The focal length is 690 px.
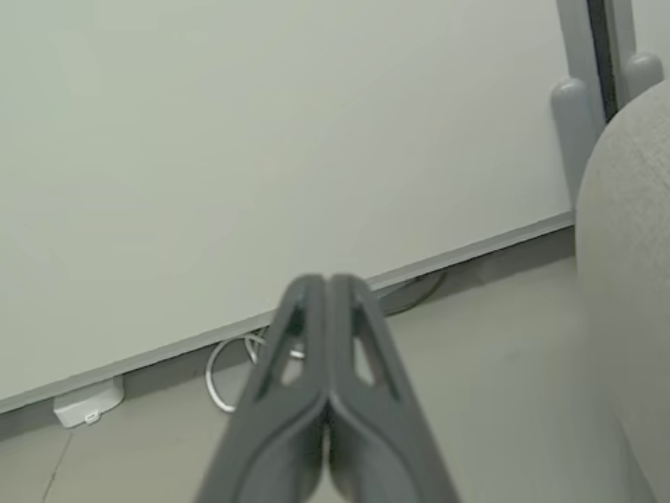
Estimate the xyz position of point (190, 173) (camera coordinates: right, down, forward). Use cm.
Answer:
(-16.1, -8.7, 76.3)

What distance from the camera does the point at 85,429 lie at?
0.93 meters

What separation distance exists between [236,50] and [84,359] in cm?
45.9

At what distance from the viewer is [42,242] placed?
796 mm

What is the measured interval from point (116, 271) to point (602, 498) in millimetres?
581

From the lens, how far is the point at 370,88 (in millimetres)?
724

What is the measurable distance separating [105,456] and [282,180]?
16.90 inches

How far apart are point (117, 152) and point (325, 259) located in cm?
26.7

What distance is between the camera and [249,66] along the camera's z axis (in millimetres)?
705

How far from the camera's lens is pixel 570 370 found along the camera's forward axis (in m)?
0.73

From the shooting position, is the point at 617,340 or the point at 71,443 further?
the point at 71,443

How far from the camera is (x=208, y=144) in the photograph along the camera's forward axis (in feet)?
2.45

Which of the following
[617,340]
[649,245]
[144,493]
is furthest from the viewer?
[144,493]

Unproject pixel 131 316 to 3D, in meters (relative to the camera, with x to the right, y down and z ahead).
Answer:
(-0.257, 0.082, 0.860)

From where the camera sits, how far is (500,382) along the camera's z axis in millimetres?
751

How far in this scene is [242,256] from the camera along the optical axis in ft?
2.70

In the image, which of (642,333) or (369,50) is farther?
(369,50)

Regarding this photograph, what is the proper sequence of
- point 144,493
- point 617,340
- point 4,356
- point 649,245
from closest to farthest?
1. point 649,245
2. point 617,340
3. point 144,493
4. point 4,356

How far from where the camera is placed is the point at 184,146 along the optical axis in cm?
74.5

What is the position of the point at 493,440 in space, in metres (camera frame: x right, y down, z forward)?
(0.160, 0.191, 0.689)

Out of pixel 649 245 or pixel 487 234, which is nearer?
pixel 649 245

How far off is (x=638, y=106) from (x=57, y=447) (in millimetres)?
829

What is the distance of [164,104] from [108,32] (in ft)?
0.29
